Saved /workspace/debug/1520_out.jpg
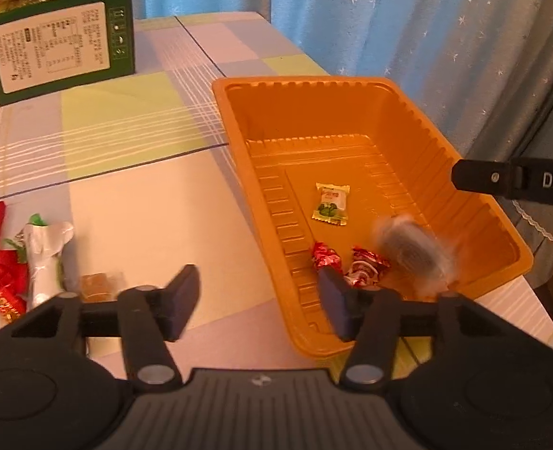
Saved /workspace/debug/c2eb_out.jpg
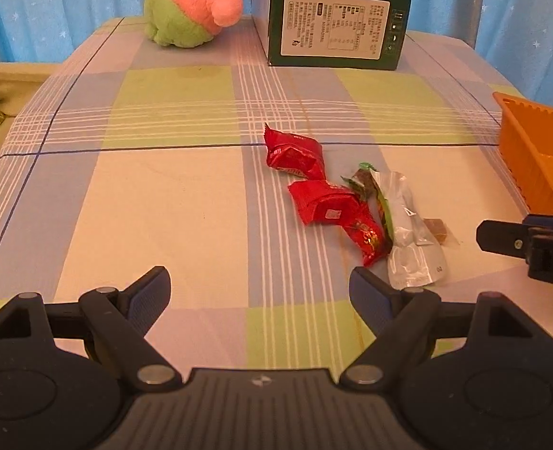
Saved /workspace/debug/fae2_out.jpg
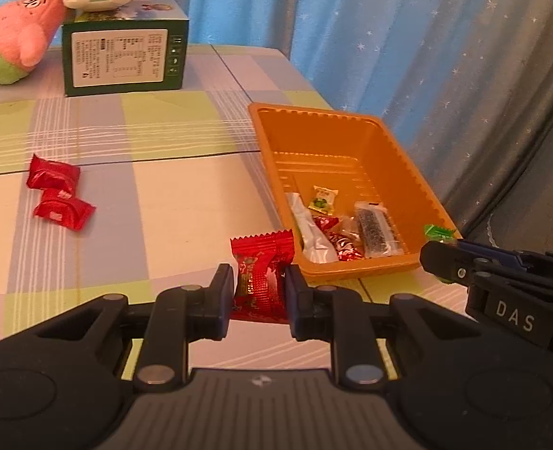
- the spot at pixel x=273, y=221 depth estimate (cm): 41.8
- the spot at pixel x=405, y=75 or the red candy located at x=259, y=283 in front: red candy located at x=259, y=283
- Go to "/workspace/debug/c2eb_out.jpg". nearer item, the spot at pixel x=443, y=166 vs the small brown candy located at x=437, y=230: small brown candy located at x=437, y=230
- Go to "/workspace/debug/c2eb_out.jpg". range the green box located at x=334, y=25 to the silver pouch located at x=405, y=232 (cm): 31.7
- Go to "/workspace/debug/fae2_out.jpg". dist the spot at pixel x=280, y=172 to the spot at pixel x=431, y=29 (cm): 74.8
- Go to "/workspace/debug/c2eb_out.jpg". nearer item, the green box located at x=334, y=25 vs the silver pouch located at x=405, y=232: silver pouch
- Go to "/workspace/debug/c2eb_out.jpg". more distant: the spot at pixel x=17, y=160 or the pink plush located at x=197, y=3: pink plush located at x=197, y=3
